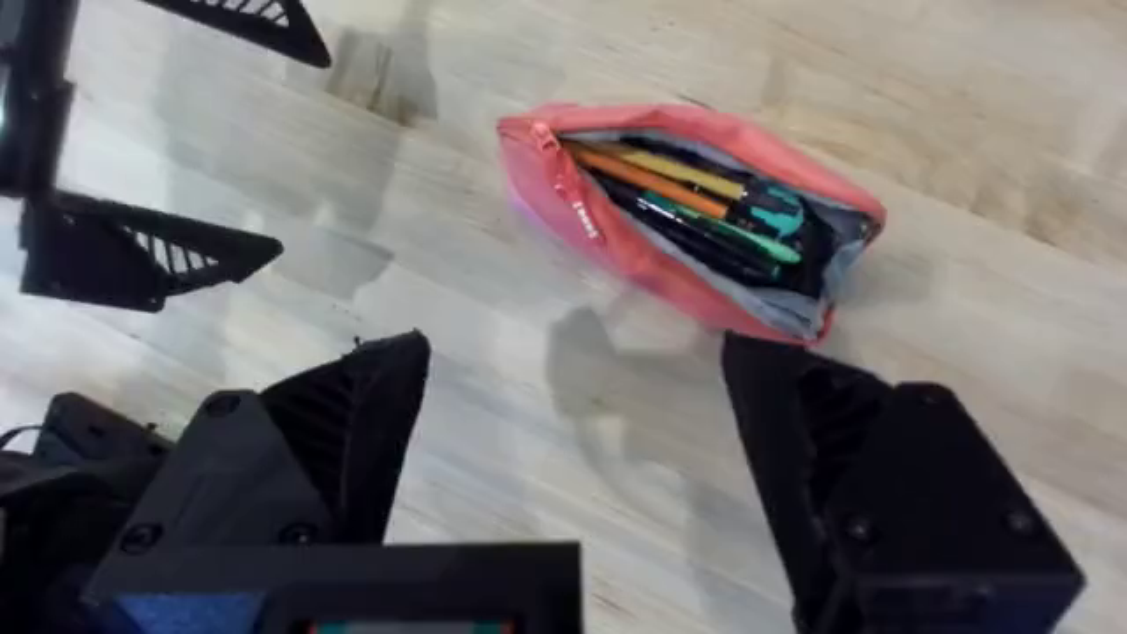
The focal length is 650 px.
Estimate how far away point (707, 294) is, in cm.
34.6
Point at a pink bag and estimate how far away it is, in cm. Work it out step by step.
Position in the image: (694, 222)
Edges: (522, 114), (841, 283)
Size in the image = sqrt((841 - 522)**2 + (283 - 114)**2) = 361 px
Physical size ~ 20.8 cm
Depth = focal length * physical size / size in the image = 650 * 20.8 / 361 = 37.5 cm
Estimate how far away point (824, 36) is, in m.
0.413
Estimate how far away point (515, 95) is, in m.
0.443
